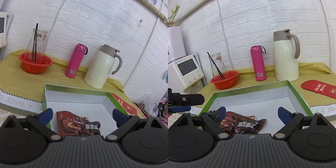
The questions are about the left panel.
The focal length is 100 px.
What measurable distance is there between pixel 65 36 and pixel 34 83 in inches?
12.92

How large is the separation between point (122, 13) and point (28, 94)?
0.699 m

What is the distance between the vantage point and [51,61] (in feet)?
1.555

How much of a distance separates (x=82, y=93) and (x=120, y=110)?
16.7 cm

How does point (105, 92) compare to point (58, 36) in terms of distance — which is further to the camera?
point (58, 36)

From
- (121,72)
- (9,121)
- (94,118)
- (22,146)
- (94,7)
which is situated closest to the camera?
(22,146)

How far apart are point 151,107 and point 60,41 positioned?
96.8 centimetres

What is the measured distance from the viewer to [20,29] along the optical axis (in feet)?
1.376

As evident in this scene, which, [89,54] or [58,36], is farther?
[89,54]

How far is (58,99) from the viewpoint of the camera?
32.6 cm

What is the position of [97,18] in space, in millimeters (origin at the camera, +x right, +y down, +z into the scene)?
(77, -399, 478)

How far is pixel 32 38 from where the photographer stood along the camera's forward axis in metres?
0.357

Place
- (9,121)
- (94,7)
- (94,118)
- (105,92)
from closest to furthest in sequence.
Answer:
(9,121), (94,118), (105,92), (94,7)

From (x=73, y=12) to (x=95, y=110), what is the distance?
53.3cm

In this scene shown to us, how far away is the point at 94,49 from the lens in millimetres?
582

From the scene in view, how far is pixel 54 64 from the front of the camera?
0.570 m

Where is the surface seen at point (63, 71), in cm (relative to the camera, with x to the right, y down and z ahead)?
(-12.2, -7.4, 57.5)

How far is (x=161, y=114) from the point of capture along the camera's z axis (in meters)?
0.851

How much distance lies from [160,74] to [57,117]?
109.2cm

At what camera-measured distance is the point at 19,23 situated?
39.5cm

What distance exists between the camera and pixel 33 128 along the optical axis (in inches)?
2.73

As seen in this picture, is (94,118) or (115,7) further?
(115,7)

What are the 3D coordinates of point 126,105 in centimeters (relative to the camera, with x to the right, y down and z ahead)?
(26.8, 13.0, 54.8)
